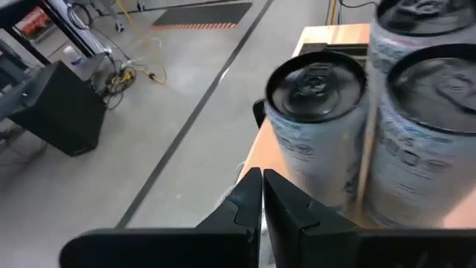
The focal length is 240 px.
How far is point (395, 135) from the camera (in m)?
0.111
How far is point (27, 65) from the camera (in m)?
2.325
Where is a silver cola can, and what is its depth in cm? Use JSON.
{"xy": [316, 108], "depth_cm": 12.1}
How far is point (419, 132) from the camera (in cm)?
9.9
